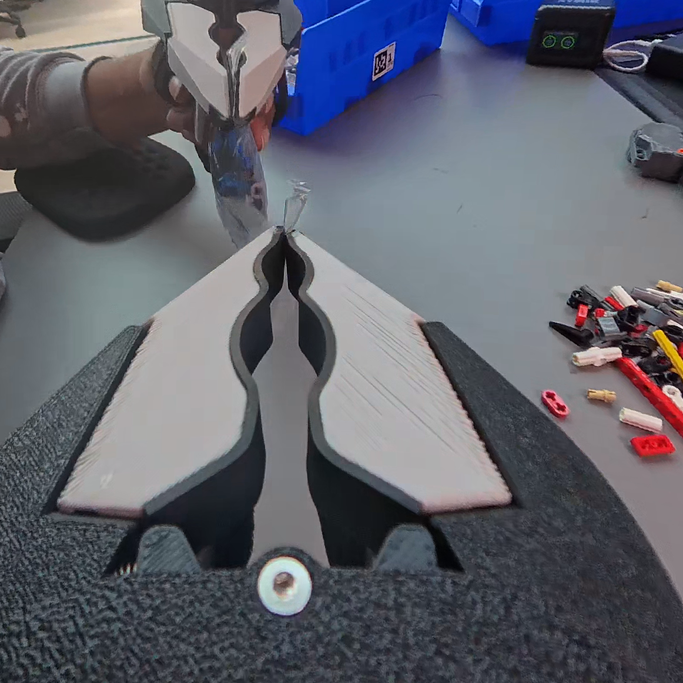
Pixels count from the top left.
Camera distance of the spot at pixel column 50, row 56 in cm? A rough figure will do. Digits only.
35

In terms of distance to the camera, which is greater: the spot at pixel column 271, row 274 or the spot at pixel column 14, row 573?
spot at pixel column 271, row 274

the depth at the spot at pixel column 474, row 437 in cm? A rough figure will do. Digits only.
8

